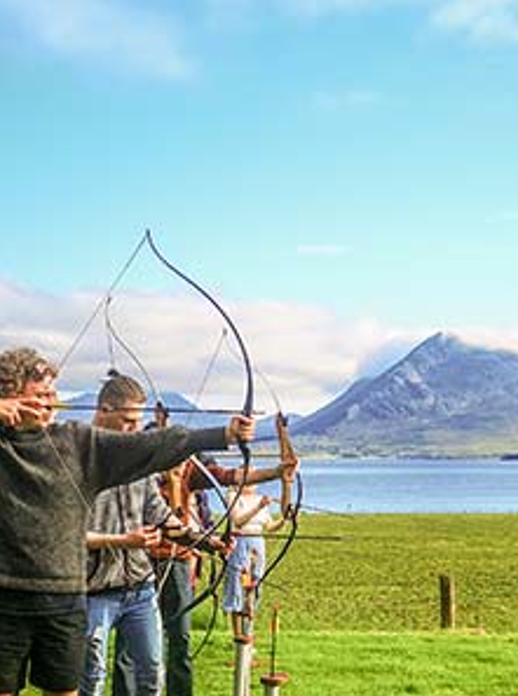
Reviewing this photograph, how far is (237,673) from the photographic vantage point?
278 inches

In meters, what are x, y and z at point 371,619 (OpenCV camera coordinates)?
(2.16, 5.24, 20.63)

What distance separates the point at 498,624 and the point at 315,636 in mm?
7197

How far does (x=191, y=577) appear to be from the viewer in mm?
9074

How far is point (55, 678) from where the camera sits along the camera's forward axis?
5150 millimetres

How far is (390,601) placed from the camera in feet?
80.5

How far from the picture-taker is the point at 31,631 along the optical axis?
16.9 ft

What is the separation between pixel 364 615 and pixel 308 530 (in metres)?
31.4

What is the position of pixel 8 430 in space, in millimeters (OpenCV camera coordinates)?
(-1171, 396, 5214)

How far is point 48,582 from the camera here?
5100mm

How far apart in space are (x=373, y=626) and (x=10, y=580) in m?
15.1

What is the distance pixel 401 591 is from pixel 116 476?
22.4m

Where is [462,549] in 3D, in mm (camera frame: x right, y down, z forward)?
(7988, 7891, 42070)

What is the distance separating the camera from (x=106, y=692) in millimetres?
10085

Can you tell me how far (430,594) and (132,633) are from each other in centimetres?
2070

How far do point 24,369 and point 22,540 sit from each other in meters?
0.80

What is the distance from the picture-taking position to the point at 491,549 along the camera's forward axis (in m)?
42.2

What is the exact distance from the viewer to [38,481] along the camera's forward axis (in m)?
5.18

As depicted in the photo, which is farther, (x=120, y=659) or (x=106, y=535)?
(x=120, y=659)
